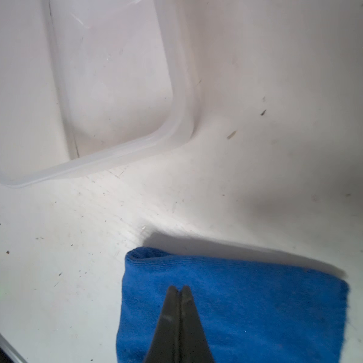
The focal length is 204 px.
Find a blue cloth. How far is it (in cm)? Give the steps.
Position in the image: (246, 307)
Endpoints: (122, 304), (344, 326)
Apparent span = √((344 − 122)² + (326 − 304)²) = 223 px
Real span ≈ 16.3 cm
Depth = focal length × real span ÷ apparent span = 204 × 16.3 ÷ 223 = 14.9 cm
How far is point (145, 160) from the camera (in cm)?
17.3
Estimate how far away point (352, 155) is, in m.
0.14
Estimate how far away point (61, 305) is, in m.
0.20
